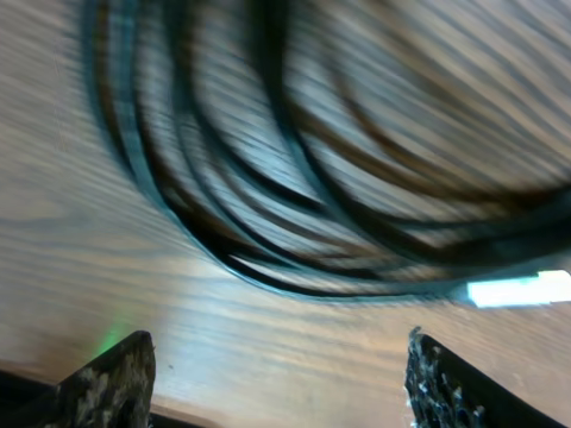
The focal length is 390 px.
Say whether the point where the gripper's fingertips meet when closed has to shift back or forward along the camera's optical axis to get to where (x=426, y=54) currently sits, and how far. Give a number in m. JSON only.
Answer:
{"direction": "back", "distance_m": 0.018}

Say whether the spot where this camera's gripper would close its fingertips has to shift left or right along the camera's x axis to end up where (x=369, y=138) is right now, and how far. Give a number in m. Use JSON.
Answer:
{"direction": "right", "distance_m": 0.022}

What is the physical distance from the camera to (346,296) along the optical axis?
143 mm

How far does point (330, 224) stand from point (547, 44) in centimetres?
6.6

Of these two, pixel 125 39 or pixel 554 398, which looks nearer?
pixel 125 39

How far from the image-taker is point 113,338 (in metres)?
0.20

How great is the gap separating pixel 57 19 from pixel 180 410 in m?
0.26

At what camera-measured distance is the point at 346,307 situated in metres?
0.15

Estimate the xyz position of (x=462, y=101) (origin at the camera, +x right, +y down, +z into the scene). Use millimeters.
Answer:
(38, -24, 83)

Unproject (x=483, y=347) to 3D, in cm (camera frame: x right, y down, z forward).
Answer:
(8.0, 5.4, 15.5)

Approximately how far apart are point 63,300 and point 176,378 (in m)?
0.09

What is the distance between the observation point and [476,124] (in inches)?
3.41

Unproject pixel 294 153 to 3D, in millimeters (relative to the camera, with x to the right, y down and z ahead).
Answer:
(2, -15, 99)

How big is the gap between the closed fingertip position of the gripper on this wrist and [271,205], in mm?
41

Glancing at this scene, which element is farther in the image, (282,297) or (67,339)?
(67,339)

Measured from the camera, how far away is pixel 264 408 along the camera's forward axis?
0.24 m

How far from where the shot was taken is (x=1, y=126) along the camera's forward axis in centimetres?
10.6

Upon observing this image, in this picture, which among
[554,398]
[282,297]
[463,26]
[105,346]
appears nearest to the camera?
[463,26]

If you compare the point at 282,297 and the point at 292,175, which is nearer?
the point at 292,175

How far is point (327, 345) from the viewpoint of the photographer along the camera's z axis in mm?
171

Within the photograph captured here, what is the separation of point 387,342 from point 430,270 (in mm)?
52

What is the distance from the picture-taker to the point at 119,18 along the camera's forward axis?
0.08 meters

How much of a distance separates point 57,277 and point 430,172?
15.1 centimetres

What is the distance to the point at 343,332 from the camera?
0.16 meters

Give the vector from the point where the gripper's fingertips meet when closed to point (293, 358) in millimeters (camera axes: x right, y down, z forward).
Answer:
(5, 36, 91)

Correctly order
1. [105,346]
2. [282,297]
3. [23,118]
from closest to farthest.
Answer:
[23,118] < [282,297] < [105,346]

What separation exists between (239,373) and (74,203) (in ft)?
0.43
